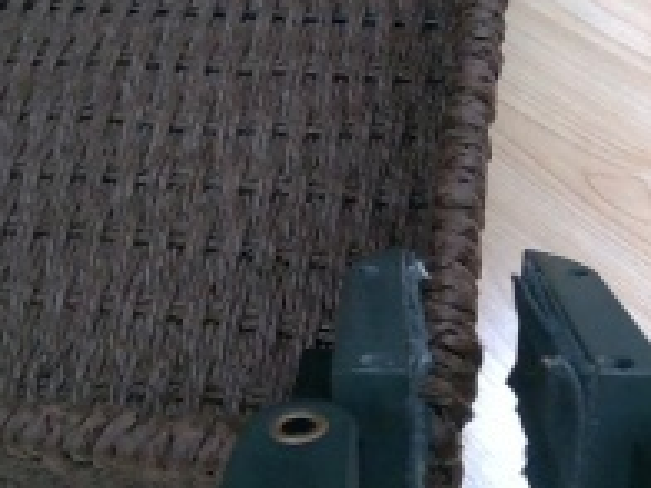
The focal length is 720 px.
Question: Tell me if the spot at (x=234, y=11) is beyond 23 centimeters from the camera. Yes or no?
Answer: yes

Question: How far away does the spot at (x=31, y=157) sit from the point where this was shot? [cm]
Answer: 27.9

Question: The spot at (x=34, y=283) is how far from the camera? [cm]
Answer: 25.0

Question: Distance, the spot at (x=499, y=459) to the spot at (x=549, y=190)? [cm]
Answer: 9.5

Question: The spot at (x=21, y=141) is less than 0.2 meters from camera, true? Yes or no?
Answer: no

